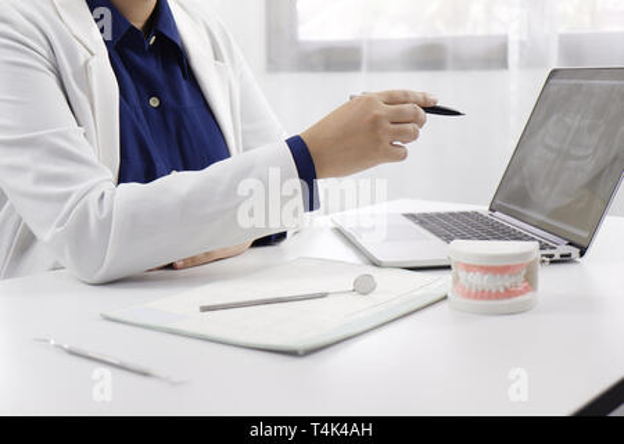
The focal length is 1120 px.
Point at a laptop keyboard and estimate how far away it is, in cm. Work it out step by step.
Location: (469, 226)
Opposite edges: (405, 215), (555, 247)
Span in pixels = √((555 - 405)² + (247 - 215)²) = 153 px
Actual span ≈ 16.2 cm
Depth = focal length × actual span / span in pixels = 1120 × 16.2 / 153 = 118.6 cm
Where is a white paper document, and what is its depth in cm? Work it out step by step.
Location: (297, 314)
Opposite edges: (103, 317), (447, 289)
Span in pixels = √((447 - 103)² + (317 - 289)²) = 345 px
Actual span ≈ 27.3 cm
Depth = focal length × actual span / span in pixels = 1120 × 27.3 / 345 = 88.6 cm
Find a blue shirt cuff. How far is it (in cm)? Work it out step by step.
Location: (305, 171)
Opposite edges: (296, 136), (315, 208)
Span in pixels = √((315 - 296)² + (208 - 136)²) = 74 px
Actual span ≈ 6.7 cm
Depth = focal length × actual span / span in pixels = 1120 × 6.7 / 74 = 101.4 cm
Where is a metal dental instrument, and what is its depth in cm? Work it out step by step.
Location: (358, 287)
Opposite edges: (200, 310), (376, 283)
Span in pixels = √((376 - 200)² + (310 - 283)²) = 178 px
Actual span ≈ 14.8 cm
Depth = focal length × actual span / span in pixels = 1120 × 14.8 / 178 = 93.1 cm
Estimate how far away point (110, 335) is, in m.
0.86
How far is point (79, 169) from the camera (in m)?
1.06
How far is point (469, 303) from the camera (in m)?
0.89
